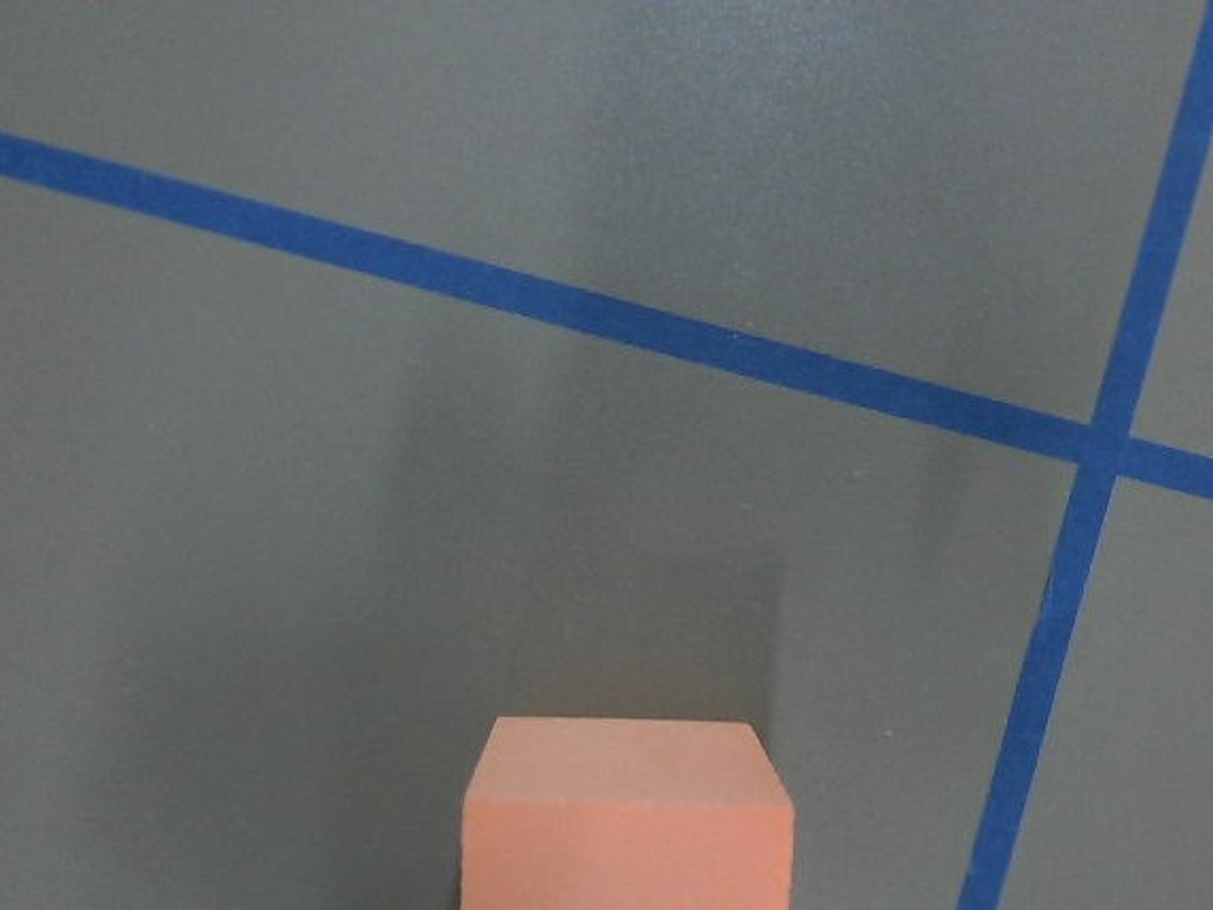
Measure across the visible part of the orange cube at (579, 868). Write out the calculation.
Real span: about 6.1 cm
Edges: (463, 866), (789, 873)
Span in the image = sqrt((789 - 463)^2 + (873 - 866)^2) = 326 px
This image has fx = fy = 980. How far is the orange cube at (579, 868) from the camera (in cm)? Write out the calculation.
Depth = focal length * real span / span in the image = 980 * 6.1 / 326 = 18.3 cm
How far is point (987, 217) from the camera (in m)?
0.242
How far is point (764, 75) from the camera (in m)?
0.239
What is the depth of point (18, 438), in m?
0.237
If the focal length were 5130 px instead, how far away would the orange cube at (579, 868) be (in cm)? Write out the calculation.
Depth = focal length * real span / span in the image = 5130 * 6.1 / 326 = 96.0 cm
